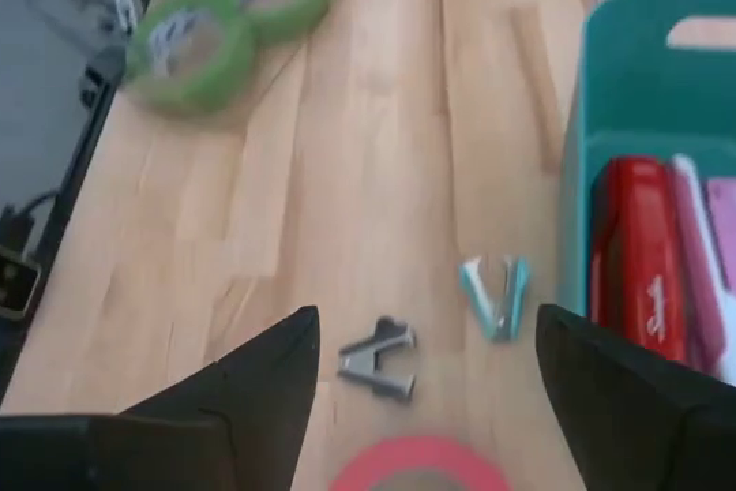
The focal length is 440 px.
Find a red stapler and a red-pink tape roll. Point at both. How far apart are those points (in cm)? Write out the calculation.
Red stapler: pixel (637, 291), depth ≈ 24.4 cm
Red-pink tape roll: pixel (408, 454), depth ≈ 25.4 cm
Difference in the image plane ≈ 15.9 cm
Depth difference = 25.4 − 24.4 = 1.0 cm
Straight-line distance = √(difference in the image plane² + depth difference²) = √(15.9² + 1.0²) = 15.9 cm
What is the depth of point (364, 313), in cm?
31.7
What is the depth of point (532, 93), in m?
0.386
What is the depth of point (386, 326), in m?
0.287
